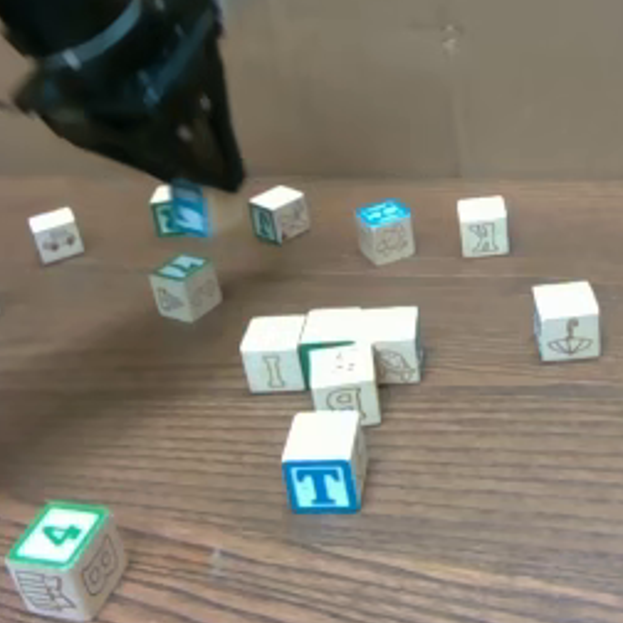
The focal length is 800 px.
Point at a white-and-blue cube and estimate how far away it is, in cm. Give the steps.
Location: (386, 241)
Edges: (381, 201), (389, 260)
Span in the image = √((389 − 381)² + (260 − 201)²) = 60 px
Physical span ≈ 4.0 cm
Depth = focal length × physical span / span in the image = 800 × 4.0 / 60 = 53.3 cm
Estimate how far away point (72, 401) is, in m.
0.437
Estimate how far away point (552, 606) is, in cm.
29.0
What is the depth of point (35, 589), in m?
0.304
